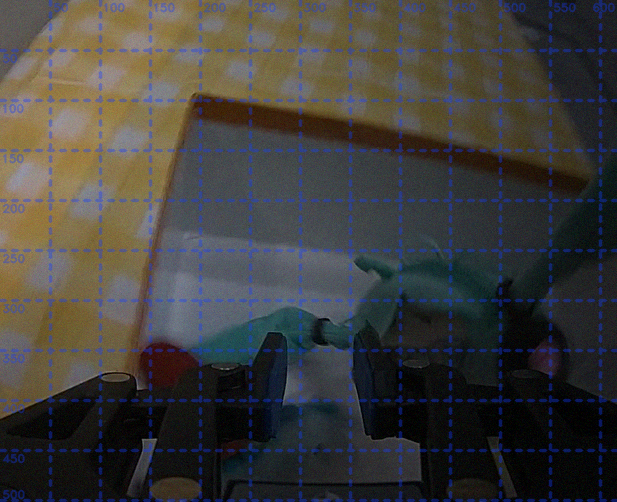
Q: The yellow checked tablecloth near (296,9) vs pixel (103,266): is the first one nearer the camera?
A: no
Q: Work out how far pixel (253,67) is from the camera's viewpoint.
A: 17.5 inches
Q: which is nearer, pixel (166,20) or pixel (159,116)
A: pixel (159,116)
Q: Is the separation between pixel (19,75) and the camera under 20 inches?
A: yes
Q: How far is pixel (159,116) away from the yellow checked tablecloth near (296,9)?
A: 9.9 inches
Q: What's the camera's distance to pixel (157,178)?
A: 13.5 inches
